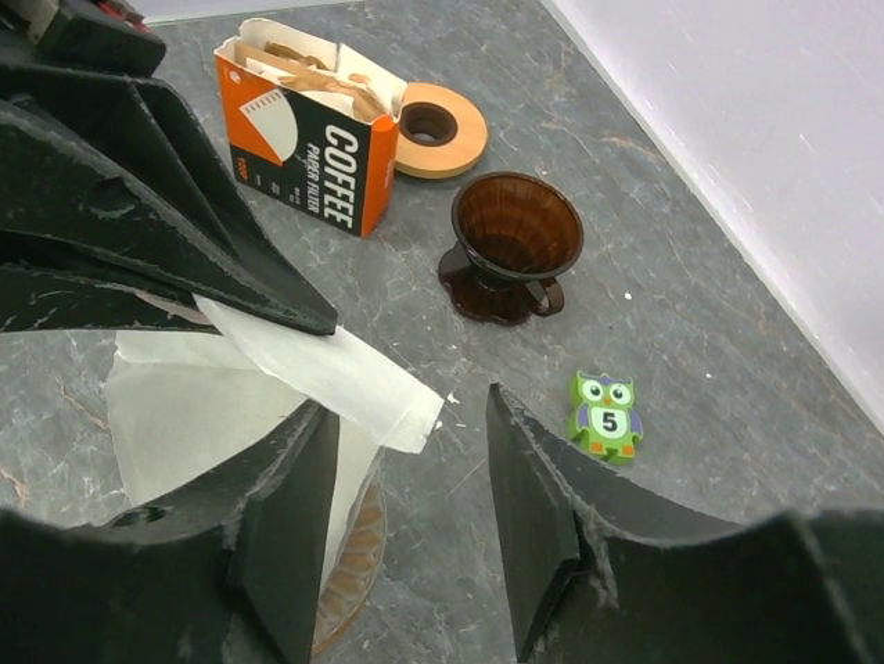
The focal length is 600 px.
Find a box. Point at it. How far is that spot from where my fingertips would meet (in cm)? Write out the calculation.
Where the fingertips would meet: pixel (412, 402), depth ≈ 15.0 cm
Box: pixel (309, 96), depth ≈ 43.6 cm
Ahead = object depth - fingertip depth = 43.6 - 15.0 = 28.6 cm
Right of the fingertips ≈ -7.8 cm
Down from the fingertips ≈ -19.0 cm
Total distance = sqrt(ahead^2 + right^2 + down^2) = sqrt(28.6^2 + (-7.8)^2 + (-19.0)^2) = 35.2 cm
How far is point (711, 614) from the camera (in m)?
0.039
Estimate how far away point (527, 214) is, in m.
0.502
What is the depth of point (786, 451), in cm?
49.6
